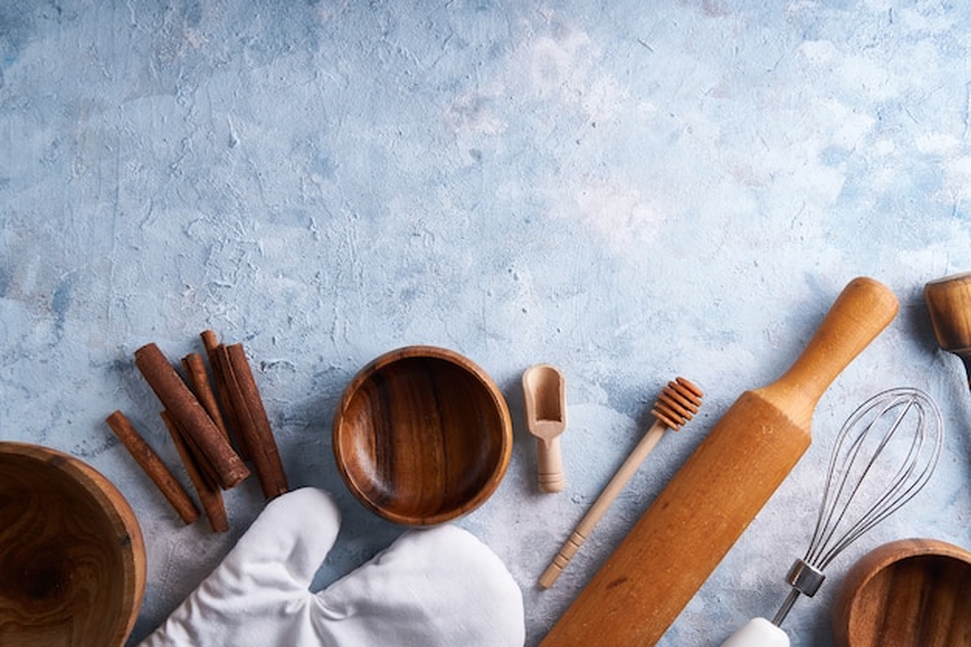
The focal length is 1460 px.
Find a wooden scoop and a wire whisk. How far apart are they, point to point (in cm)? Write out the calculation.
Wooden scoop: pixel (546, 422), depth ≈ 91.3 cm
Wire whisk: pixel (869, 478), depth ≈ 94.4 cm
Difference across the image ≈ 21.4 cm
Depth difference = 94.4 − 91.3 = 3.1 cm
Straight-line distance = √(difference across the image² + depth difference²) = √(21.4² + 3.1²) = 21.6 cm
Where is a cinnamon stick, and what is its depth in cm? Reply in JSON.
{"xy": [253, 419], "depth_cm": 91.2}
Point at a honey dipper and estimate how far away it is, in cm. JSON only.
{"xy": [664, 419], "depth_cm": 91.9}
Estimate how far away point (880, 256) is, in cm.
95.0
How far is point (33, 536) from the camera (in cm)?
89.5
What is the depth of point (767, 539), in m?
0.937
